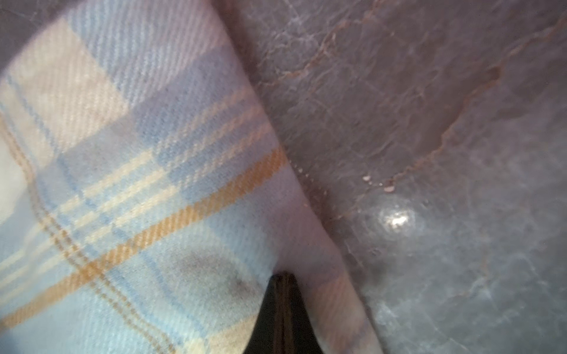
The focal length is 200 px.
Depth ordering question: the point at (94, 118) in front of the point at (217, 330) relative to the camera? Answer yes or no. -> yes
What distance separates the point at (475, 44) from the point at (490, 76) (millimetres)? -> 13 millimeters
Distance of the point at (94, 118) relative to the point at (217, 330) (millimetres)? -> 102 millimeters
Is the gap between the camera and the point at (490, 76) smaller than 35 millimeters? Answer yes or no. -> no
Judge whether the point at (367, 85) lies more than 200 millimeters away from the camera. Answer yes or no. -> no
